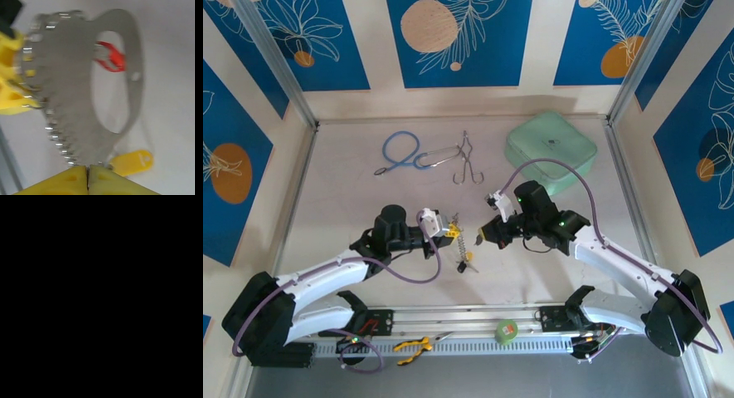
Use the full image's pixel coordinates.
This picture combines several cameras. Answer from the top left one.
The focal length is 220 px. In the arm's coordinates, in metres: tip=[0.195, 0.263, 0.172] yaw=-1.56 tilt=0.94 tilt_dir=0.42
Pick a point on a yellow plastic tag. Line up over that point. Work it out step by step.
Yellow plastic tag: at (131, 161)
Going straight down, the gripper lands at: (161, 181)
Error right in the image ≈ -0.029 m
Error up in the image ≈ 0.020 m
Image right, in the arm's axes = (cos(yaw), sin(yaw)) = (cos(-1.56), sin(-1.56)) = (0.011, -1.000)
Image up, in the arm's axes = (-sin(yaw), cos(yaw)) = (1.000, 0.011)
Move = error right · image right + error up · image up = -0.029 · (0.011, -1.000) + 0.020 · (1.000, 0.011) = (0.020, 0.029) m
Target = tip + move = (0.195, 0.263) + (0.020, 0.029) = (0.215, 0.292) m
Length of the move = √(0.020² + 0.029²) = 0.035 m
Lined up before the move (within 0.02 m)? 0.035 ≥ 0.02, so no
